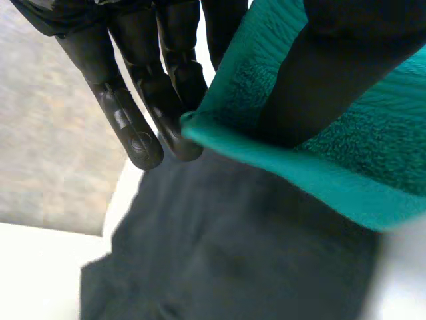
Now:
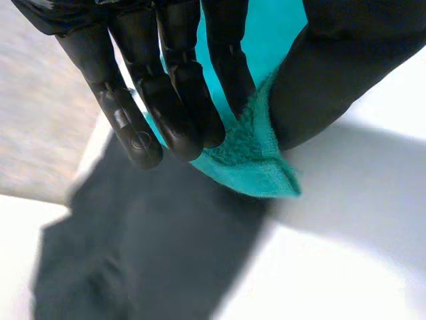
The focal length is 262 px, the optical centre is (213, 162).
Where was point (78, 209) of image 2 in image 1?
[119, 248]
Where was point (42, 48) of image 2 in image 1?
[76, 80]
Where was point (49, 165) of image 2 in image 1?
[82, 195]
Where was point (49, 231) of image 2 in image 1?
[89, 271]
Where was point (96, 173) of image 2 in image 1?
[137, 209]
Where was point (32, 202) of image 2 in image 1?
[66, 233]
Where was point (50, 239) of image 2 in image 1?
[92, 282]
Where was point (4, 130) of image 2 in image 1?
[40, 162]
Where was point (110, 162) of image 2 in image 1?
[151, 197]
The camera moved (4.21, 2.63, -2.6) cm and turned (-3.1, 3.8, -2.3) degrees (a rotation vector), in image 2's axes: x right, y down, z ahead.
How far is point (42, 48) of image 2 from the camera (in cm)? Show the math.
Same point in image 1: (76, 80)
Lens distortion: small
Without the rotation = (76, 80) rotated by (3.1, -3.8, 2.3) degrees = (54, 54)
Disparity in x = 54 - 42 = 12 px
Pixels from centre = 54 - 213 = -159 px
Depth = (focal length × move right - pixels from centre × move ahead) / disparity = (262 × 4.21 - (-159) × (-2.6)) / 12 = (1103.02 - 413.4) / 12 = 689.62 / 12 = 57.5 cm
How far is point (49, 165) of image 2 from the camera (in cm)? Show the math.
Same point in image 1: (82, 195)
Lens distortion: small
Without the rotation = (82, 195) rotated by (3.1, -3.8, 2.3) degrees = (59, 176)
Disparity in y = 176 - 165 = 11 px
Pixels from centre = 176 - 162 = 14 px
Depth = (focal length × move down - pixels from centre × move ahead) / disparity = (262 × 2.63 - 14 × (-2.6)) / 11 = (689.06 - (-36.4)) / 11 = 725.46 / 11 = 66.0 cm
